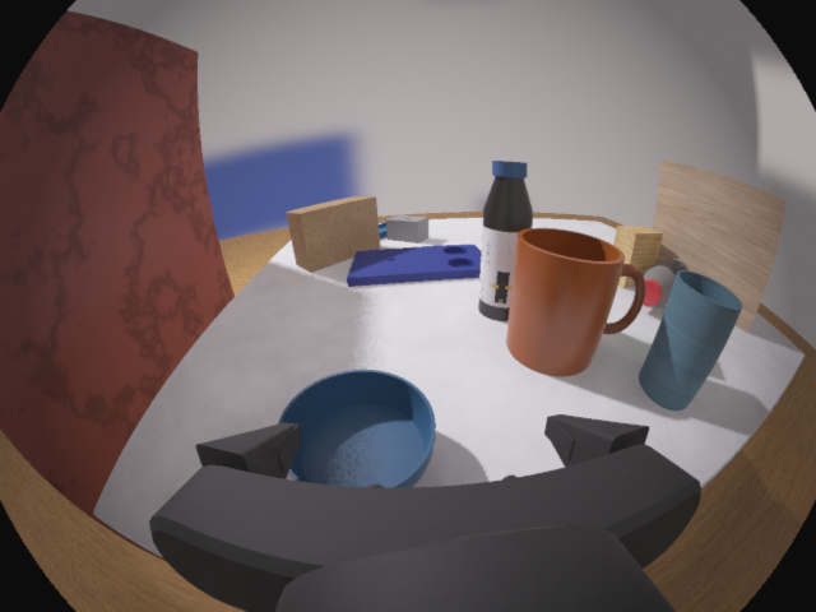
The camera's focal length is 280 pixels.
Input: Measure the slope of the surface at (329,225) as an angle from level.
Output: About 90°.
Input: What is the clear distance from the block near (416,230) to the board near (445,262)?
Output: About 53 mm.
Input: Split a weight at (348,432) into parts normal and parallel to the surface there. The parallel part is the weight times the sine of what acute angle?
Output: About 0°.
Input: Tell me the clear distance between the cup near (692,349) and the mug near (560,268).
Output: About 22 mm.
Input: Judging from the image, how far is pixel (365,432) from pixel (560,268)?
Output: About 149 mm.
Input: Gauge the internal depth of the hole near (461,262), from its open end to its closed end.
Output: About 9 mm.
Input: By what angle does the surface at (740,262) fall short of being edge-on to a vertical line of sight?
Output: About 0°.
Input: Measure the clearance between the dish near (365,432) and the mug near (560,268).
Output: About 91 mm.
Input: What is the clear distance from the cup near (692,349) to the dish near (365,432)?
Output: About 165 mm.
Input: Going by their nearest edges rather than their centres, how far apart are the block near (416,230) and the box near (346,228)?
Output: About 40 mm.
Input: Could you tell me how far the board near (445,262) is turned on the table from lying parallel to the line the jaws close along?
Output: About 2°.
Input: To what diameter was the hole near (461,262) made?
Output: About 36 mm.
